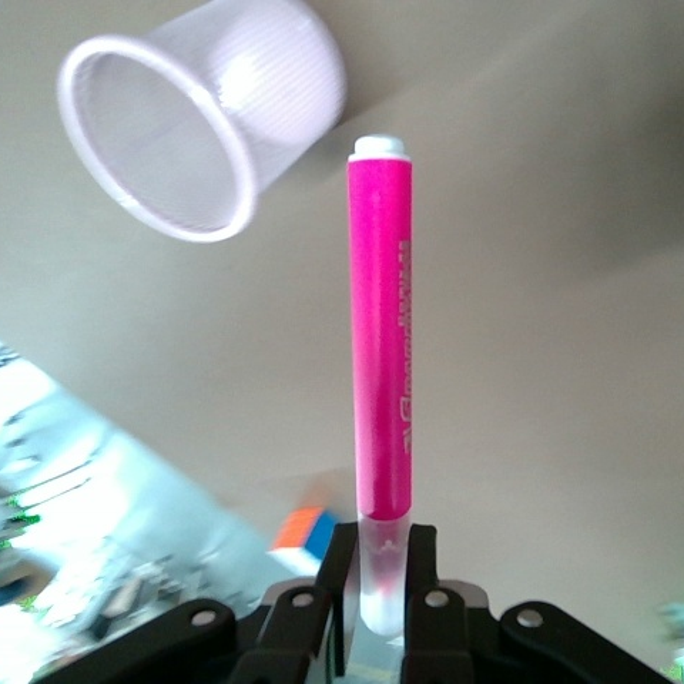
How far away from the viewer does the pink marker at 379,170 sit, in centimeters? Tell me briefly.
The pink marker at 379,170 is at a depth of 11.0 cm.
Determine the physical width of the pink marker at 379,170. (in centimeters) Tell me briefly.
The width across the pink marker at 379,170 works out to 1.3 cm.
